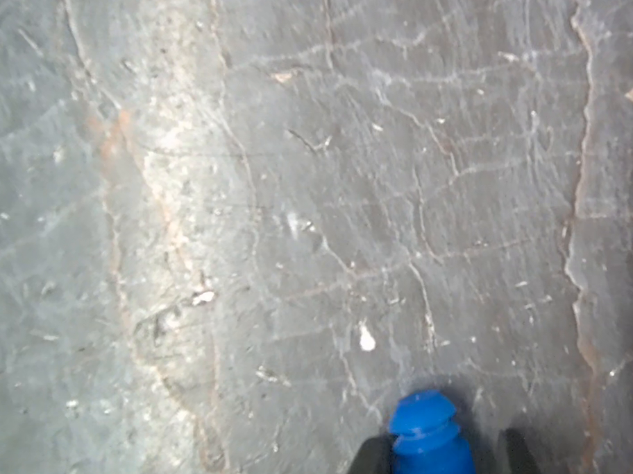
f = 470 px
> How long would a straight line from the point at (575, 328) to the point at (91, 170) be in centimetres? Round it. Digits only.
11
> How long would a straight line from the point at (556, 39) to the point at (620, 185) be in centimetres? Round it. Digits only.
3
> How long would a straight line from the point at (510, 17) to the point at (190, 332) be in centimetres? Round it. Digits only.
9
> I'd like the distance from the camera to the point at (556, 39). Answer in centimetres. Round it. Digits only.
9
> If you measured from the camera, would the point at (620, 185) or the point at (91, 170) be closer?
point at (620, 185)
> Let me know the depth of the point at (575, 328). Answer in centimetres. Round it. Digits only.
9
> distance camera the point at (410, 326)
Answer in centimetres. Round it. Digits only.
10
